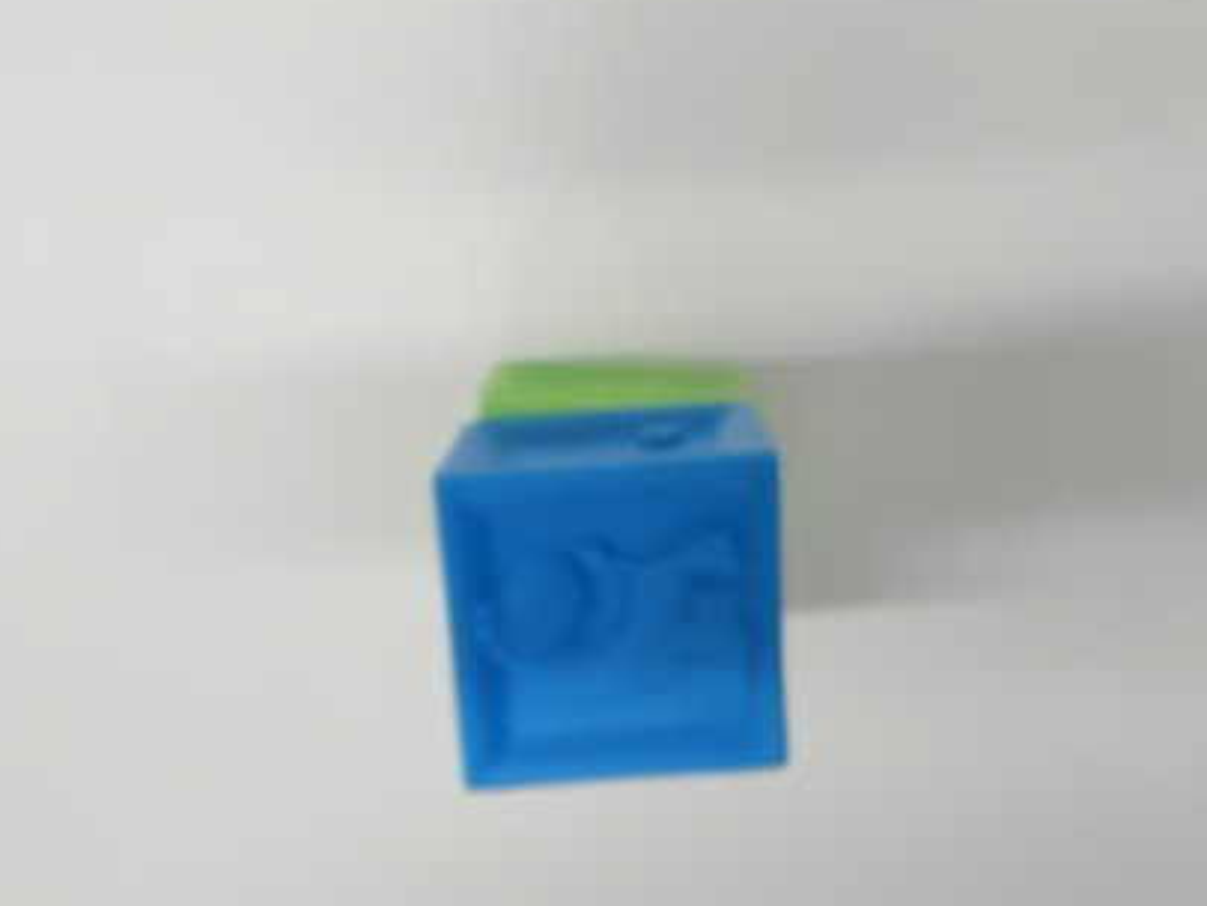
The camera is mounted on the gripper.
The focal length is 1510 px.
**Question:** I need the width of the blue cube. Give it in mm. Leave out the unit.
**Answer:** 52

